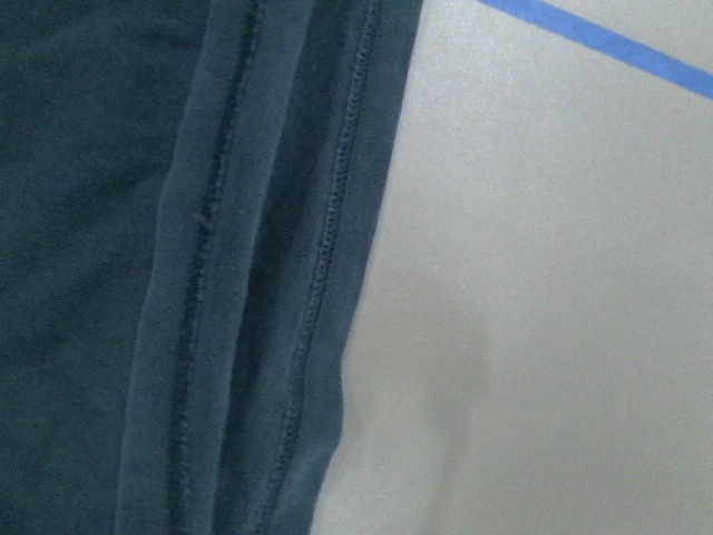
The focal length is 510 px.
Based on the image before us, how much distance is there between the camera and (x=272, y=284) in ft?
0.564

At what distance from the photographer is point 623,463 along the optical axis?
8.00 inches

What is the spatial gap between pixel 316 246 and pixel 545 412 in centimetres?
10.8

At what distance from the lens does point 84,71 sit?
159 mm

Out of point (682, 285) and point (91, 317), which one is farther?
point (682, 285)

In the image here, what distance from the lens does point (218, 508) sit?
0.167m

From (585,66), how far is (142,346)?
19.2 centimetres

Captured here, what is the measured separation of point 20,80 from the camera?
156mm

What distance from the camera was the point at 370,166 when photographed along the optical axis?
0.593 feet

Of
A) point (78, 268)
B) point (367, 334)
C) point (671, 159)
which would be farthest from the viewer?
point (671, 159)

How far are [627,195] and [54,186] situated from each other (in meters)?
0.206

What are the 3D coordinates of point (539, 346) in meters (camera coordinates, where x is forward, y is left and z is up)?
(0.197, -0.069, -0.031)

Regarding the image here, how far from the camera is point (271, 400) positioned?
0.560 ft

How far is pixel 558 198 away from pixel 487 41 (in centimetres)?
6.5

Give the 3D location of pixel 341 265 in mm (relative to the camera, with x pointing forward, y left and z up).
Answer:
(178, 6, 0)

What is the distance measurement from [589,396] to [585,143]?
0.099 m

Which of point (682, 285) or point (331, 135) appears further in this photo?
point (682, 285)

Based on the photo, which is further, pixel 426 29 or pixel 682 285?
pixel 682 285

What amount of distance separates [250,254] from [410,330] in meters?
0.064

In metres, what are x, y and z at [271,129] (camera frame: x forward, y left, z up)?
(0.170, 0.029, 0.045)

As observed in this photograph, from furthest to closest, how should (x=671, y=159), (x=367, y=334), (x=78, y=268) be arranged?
(x=671, y=159) → (x=367, y=334) → (x=78, y=268)

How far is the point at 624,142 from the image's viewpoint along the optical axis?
205 millimetres

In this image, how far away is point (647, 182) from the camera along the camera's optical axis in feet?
0.678
